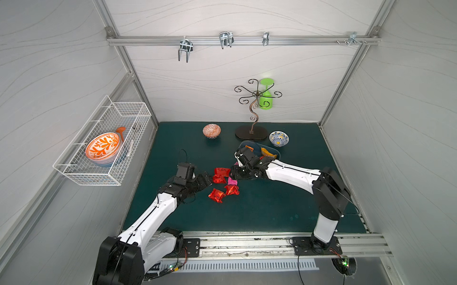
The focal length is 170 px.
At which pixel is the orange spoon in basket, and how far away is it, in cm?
(121, 129), 76.0 cm
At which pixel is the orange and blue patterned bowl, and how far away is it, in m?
(211, 130), 1.177 m
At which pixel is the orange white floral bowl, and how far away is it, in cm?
(103, 149), 65.3 cm
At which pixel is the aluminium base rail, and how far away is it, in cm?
(246, 244), 76.4 cm
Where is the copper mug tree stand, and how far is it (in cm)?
(251, 132), 117.1 cm
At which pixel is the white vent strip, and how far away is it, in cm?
(185, 265), 71.5 cm
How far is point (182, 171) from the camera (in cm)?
65.2
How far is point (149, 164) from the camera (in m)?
1.037
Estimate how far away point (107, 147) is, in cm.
65.9
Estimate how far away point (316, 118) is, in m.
1.239
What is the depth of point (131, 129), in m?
0.667
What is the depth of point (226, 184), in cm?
93.5
